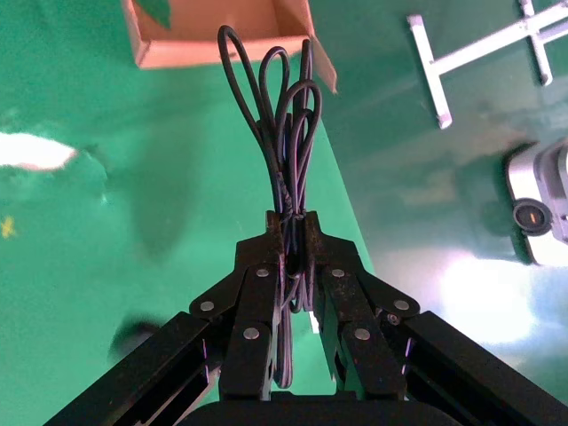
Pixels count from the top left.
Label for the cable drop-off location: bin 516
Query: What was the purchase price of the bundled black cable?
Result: The photograph does not show what the cable cost, so its price cannot be determined.
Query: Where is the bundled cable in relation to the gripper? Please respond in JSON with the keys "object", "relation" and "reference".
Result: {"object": "bundled cable", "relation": "between", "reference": "gripper jaws"}
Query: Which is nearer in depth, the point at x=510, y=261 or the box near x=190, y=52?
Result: The box near x=190, y=52.
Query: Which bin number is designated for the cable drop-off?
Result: The cable drop-off is designated as bin 516.
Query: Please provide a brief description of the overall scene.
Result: A black gripper holds a looped bundle of dark cable above a green surface. An open orange-brown box is at the top, while a pale frame-like structure and a silver-grey object with a dark round part are on the right. Bright reflections appear on the surface at the left and the lower right.
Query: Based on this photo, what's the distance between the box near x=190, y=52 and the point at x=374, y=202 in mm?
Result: 322 mm.
